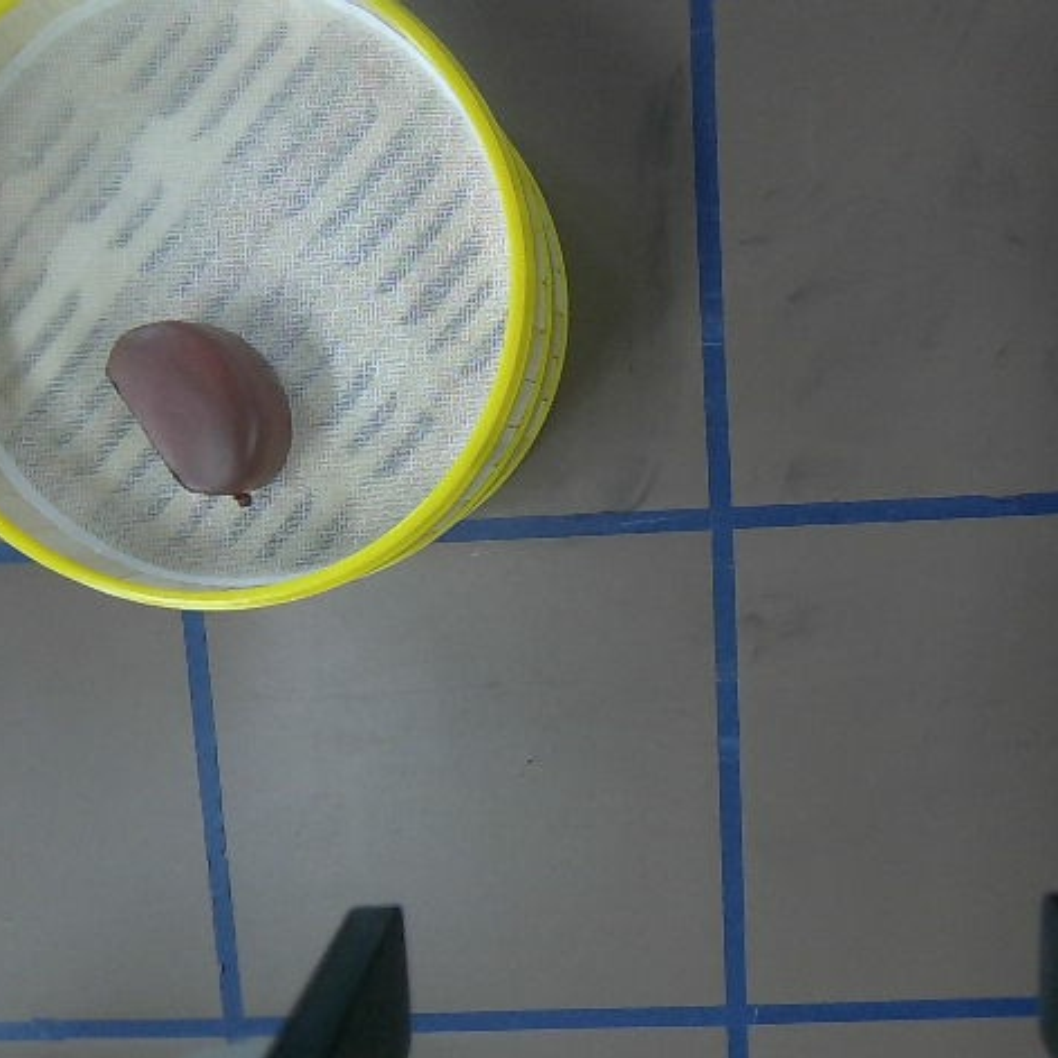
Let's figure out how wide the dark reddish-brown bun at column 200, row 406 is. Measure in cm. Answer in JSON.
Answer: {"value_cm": 4.9}
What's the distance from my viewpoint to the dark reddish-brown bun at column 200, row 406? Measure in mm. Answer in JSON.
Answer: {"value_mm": 346}
